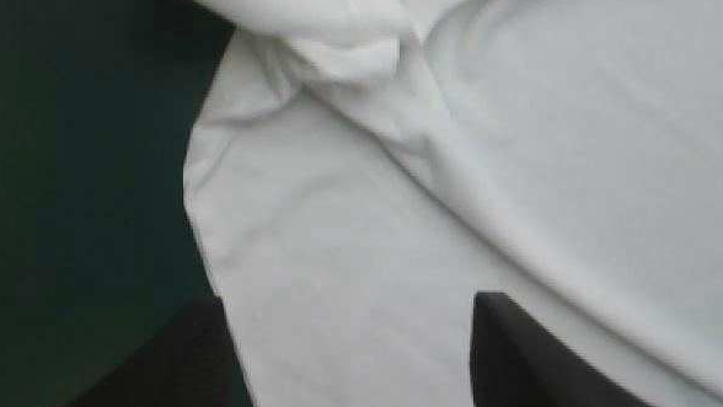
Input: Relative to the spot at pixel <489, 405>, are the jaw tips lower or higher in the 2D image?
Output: Higher
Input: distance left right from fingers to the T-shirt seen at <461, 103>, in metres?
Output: Right 0.057m
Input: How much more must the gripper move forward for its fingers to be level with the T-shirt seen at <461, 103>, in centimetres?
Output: 18.8cm
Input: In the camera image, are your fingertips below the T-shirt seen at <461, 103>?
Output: Yes
